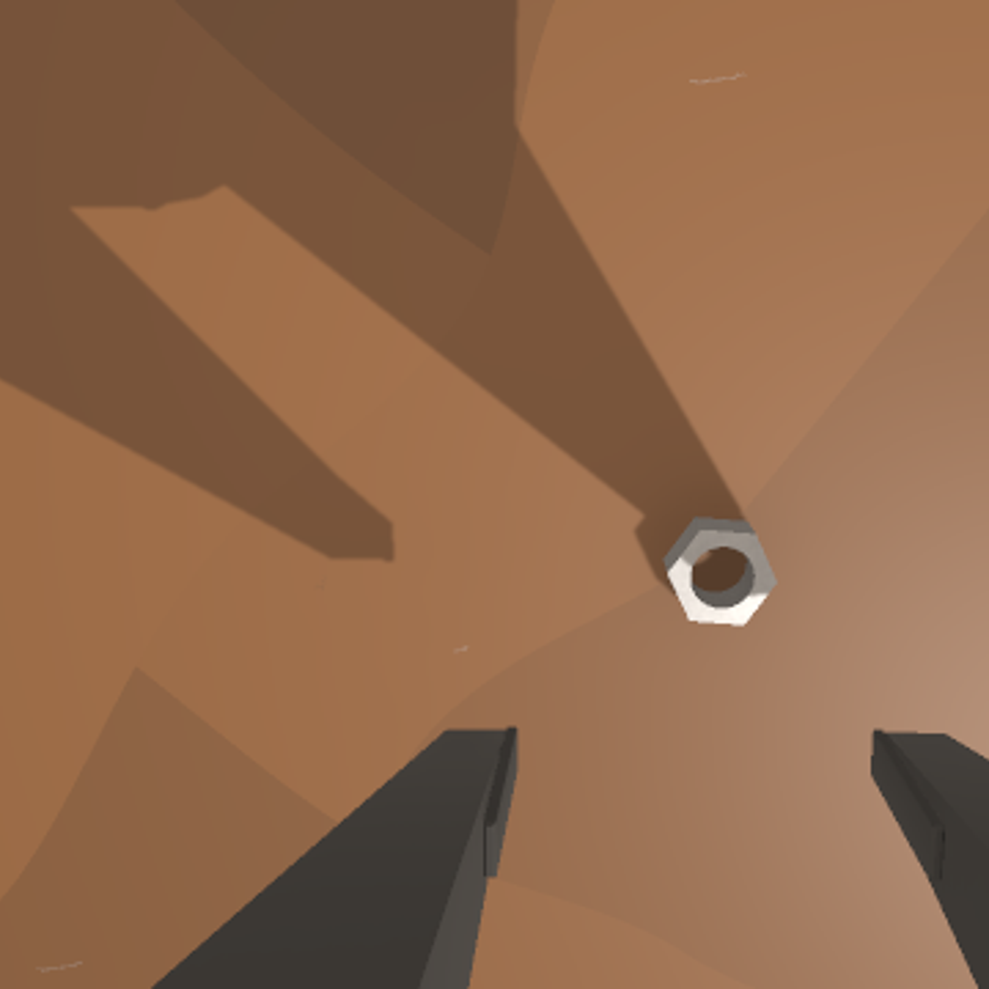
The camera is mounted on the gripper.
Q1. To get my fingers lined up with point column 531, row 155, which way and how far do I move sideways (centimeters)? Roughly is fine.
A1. left by 2

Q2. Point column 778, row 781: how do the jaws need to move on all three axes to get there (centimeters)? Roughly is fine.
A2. right by 2, down by 2 and forward by 3

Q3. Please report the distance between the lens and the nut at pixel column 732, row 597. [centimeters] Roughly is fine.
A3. 14

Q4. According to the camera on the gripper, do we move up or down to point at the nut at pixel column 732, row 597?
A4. up

